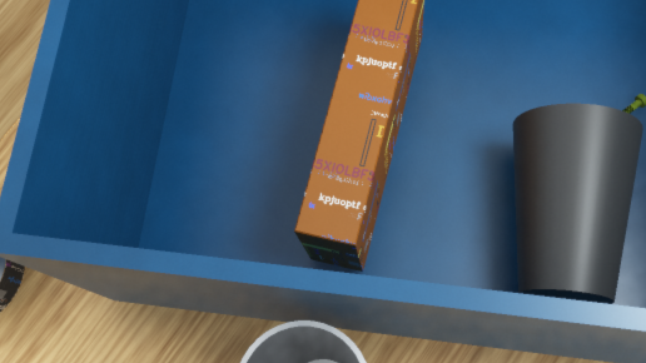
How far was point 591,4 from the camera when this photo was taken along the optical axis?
566 millimetres

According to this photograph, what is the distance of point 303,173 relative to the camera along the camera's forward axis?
1.807 feet

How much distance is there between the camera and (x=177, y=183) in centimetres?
55.8

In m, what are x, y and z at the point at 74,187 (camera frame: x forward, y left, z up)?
(0.441, 0.138, -0.003)

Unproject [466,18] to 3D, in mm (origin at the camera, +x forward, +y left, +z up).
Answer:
(573, -107, 121)

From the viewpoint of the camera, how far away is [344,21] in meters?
0.582

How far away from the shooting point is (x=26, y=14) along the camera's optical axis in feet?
3.152

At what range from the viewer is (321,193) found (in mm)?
454

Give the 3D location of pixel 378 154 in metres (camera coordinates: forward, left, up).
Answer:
(0.458, -0.033, 0.016)

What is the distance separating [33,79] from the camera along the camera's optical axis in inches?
15.87

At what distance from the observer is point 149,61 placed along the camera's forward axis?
1.748 feet

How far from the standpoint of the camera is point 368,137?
46.1 cm
